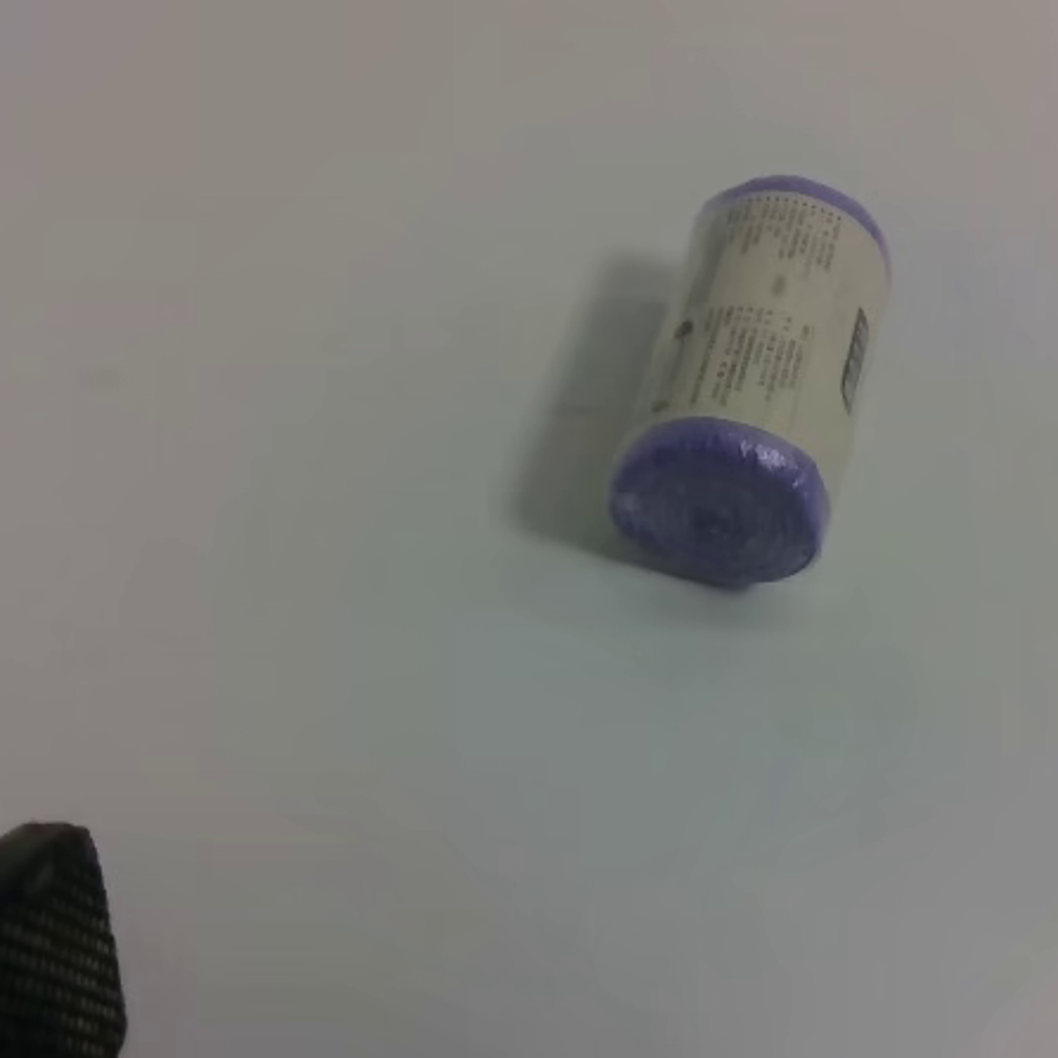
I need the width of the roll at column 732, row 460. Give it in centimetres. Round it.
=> 6 centimetres.
